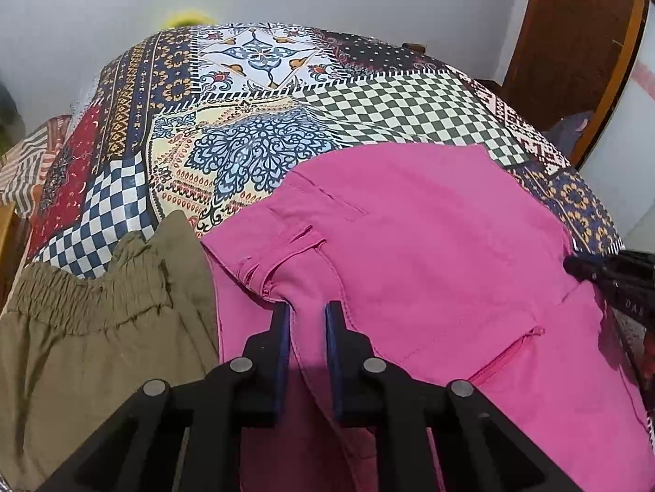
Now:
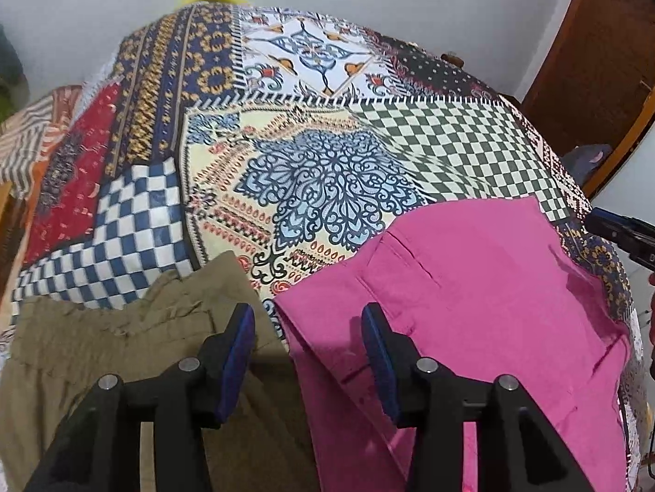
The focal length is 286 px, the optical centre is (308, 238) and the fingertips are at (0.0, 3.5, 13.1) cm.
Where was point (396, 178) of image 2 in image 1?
[314, 134]
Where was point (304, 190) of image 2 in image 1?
[236, 155]
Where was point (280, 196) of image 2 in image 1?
[219, 164]
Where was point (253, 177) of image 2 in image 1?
[198, 153]
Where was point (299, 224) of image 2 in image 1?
[232, 181]
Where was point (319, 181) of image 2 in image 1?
[248, 146]
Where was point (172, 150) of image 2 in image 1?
[140, 145]
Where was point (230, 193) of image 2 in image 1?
[181, 168]
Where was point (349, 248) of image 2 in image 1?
[269, 191]
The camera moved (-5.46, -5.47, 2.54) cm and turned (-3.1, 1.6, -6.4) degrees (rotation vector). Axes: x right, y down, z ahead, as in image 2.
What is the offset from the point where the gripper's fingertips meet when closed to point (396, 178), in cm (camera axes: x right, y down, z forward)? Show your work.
Match in image 1: (314, 134)
Lens distortion: small
Corrected for the turn = (314, 134) rotated by (3.1, -1.6, 6.4) degrees = (319, 117)
Parallax in x = 319 - 396 = -77 px
Pixels from centre = 319 - 308 = 11 px
Depth = (focal length * move right - pixels from centre * move ahead) / parallax = (286 * (-5.46) - 11 * 2.54) / (-77) = (-1561.56 - 27.94) / (-77) = -1589.5 / (-77) = 20.6 cm
Right of the camera ≈ 6.6 cm
Down from the camera ≈ -4.5 cm
Offset = (right, down, depth) - fingertips = (6.6, -4.5, 20.6) - (0.0, 3.5, 13.1) = (6.6, -8.0, 7.5) cm
Between the fingers? no
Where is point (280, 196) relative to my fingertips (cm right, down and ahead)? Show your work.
Match in image 1: (219, 164)
Lens distortion: too large to triangulate
Depth ≈ 19.8 cm
Right of the camera = (x - centre x) * depth / focal length = (280 - 308) * 19.8 / 286 = -1.9 cm
Down from the camera = (y - centre y) * depth / focal length = (196 - 238) * 19.8 / 286 = -2.9 cm
Offset = (right, down, depth) - fingertips = (-1.9, -2.9, 19.8) - (0.0, 3.5, 13.1) = (-1.9, -6.4, 6.7) cm
Between the fingers? no
